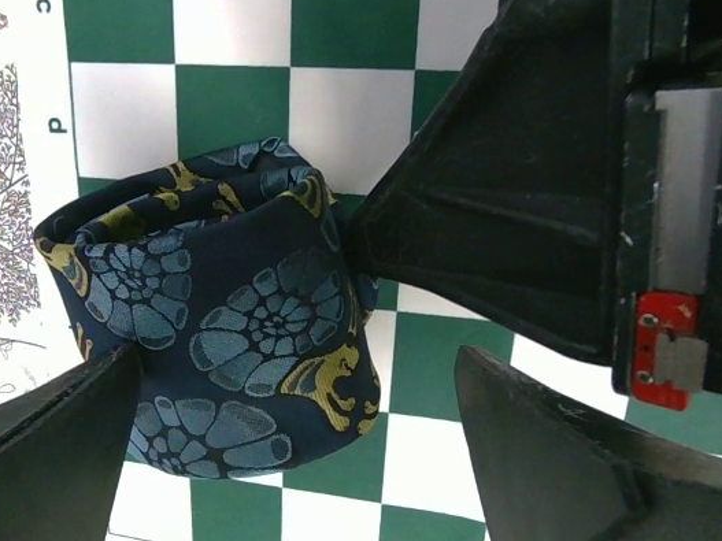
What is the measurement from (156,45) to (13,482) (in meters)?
0.143

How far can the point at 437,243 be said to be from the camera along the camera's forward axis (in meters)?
0.142

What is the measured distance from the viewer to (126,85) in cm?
18.5

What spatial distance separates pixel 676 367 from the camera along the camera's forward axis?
91mm

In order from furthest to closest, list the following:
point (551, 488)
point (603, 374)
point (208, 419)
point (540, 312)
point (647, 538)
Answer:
point (603, 374) > point (208, 419) > point (540, 312) > point (551, 488) > point (647, 538)

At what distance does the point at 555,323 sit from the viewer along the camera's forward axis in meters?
0.119

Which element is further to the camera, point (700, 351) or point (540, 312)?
point (540, 312)

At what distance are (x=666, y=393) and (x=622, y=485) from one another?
0.084 ft

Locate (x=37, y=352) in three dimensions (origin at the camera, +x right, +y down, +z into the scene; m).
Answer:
(-0.125, 0.032, 0.216)

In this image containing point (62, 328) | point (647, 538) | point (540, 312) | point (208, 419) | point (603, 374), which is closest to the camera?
point (647, 538)

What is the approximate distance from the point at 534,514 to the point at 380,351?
99 millimetres

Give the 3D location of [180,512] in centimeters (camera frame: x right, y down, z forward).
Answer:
(-7.2, 9.7, 22.7)

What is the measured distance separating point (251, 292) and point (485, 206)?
0.056 metres

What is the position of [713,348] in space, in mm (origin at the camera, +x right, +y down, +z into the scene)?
(50, 11, 88)

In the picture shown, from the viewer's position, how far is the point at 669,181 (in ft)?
0.281

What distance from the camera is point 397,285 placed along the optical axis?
0.629ft

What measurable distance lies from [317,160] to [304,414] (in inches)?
3.09

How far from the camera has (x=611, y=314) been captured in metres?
0.105

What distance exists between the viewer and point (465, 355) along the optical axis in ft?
0.486

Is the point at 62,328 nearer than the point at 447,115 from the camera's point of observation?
No

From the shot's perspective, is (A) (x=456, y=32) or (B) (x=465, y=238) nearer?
(B) (x=465, y=238)

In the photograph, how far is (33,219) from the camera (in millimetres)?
200

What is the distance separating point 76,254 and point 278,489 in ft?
0.410
